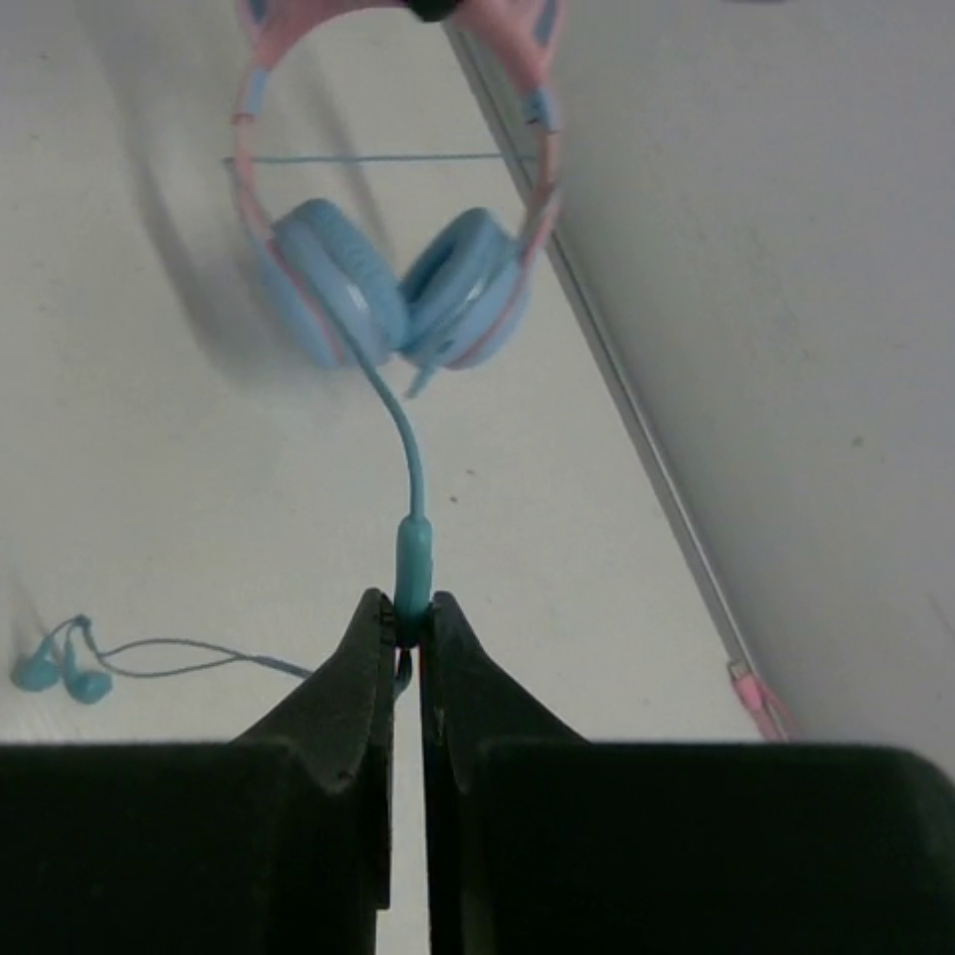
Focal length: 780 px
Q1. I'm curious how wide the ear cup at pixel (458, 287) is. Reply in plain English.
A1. Looks like 8.3 cm.

